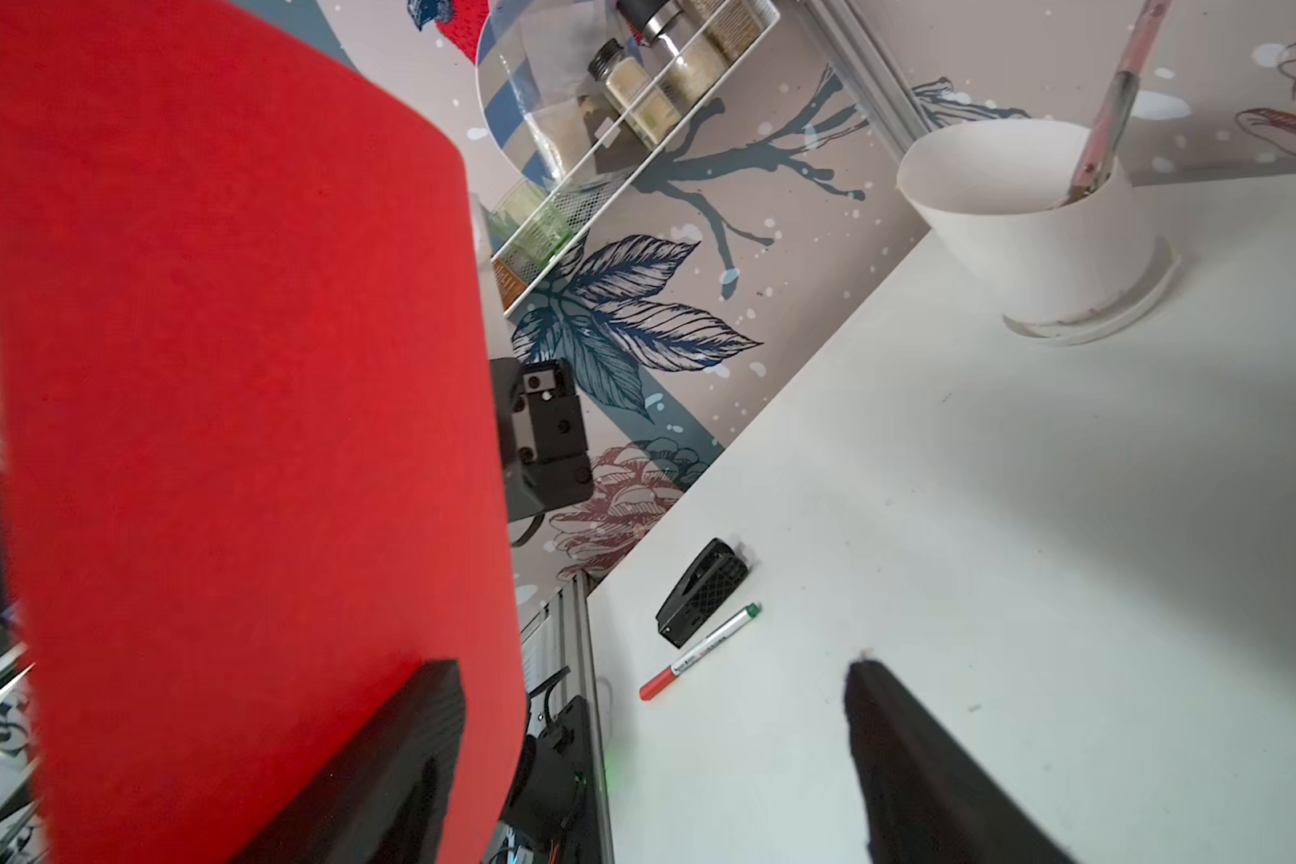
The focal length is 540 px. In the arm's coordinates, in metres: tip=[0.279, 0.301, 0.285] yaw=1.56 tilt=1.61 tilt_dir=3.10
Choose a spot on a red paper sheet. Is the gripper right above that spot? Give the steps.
Red paper sheet: at (284, 394)
Going straight down, the gripper lands at: (650, 685)
Offset right in the picture ≈ -0.004 m
Offset up in the picture ≈ 0.000 m
Picture right, in the arm's axes = (cos(yaw), sin(yaw)) = (cos(1.56), sin(1.56)) = (0.011, 1.000)
Picture up, in the arm's axes = (-sin(yaw), cos(yaw)) = (-1.000, 0.011)
Move = offset right × picture right + offset up × picture up = -0.004 × (0.011, 1.000) + 0.000 × (-1.000, 0.011) = (0.000, -0.004) m
Goal = tip + move = (0.279, 0.301) + (0.000, -0.004) = (0.279, 0.297) m
Length of the move = √(0.000² + (-0.004)²) = 0.004 m
Lined up (within 0.02 m)? 0.004 < 0.02, so yes
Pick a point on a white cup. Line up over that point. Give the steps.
White cup: at (1074, 264)
Going straight down, the gripper lands at: (650, 685)
Offset right in the picture ≈ 0.230 m
Offset up in the picture ≈ 0.324 m
Picture right, in the arm's axes = (cos(yaw), sin(yaw)) = (cos(1.56), sin(1.56)) = (0.011, 1.000)
Picture up, in the arm's axes = (-sin(yaw), cos(yaw)) = (-1.000, 0.011)
Move = offset right × picture right + offset up × picture up = 0.230 × (0.011, 1.000) + 0.324 × (-1.000, 0.011) = (-0.321, 0.234) m
Goal = tip + move = (0.279, 0.301) + (-0.321, 0.234) = (-0.042, 0.535) m
Length of the move = √((-0.321)² + 0.234²) = 0.397 m
Already lined up (within 0.02 m)? 0.397 ≥ 0.02, so no
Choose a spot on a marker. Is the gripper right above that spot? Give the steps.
Marker: at (737, 621)
Going straight down, the gripper lands at: (650, 685)
Offset right in the picture ≈ -0.138 m, after correcting for the viewing angle (in raw pixels, the point is right of the landing spot)
Offset up in the picture ≈ 0.303 m
Picture right, in the arm's axes = (cos(yaw), sin(yaw)) = (cos(1.56), sin(1.56)) = (0.011, 1.000)
Picture up, in the arm's axes = (-sin(yaw), cos(yaw)) = (-1.000, 0.011)
Move = offset right × picture right + offset up × picture up = -0.138 × (0.011, 1.000) + 0.303 × (-1.000, 0.011) = (-0.305, -0.135) m
Goal = tip + move = (0.279, 0.301) + (-0.305, -0.135) = (-0.026, 0.166) m
Length of the move = √((-0.305)² + (-0.135)²) = 0.334 m
Lined up (within 0.02 m)? 0.334 ≥ 0.02, so no
